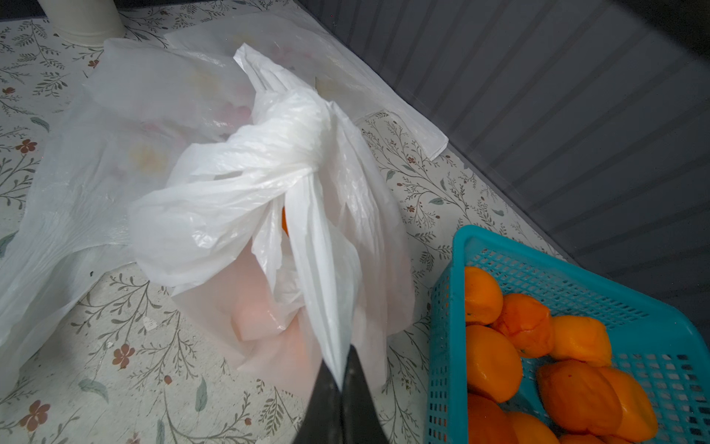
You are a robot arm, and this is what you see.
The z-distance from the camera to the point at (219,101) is 16.2 in.
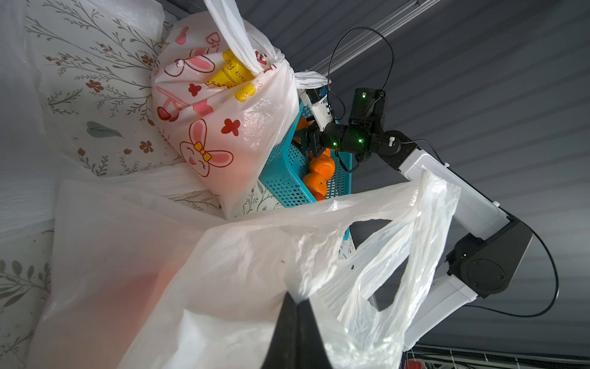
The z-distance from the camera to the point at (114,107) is 10.2 in.
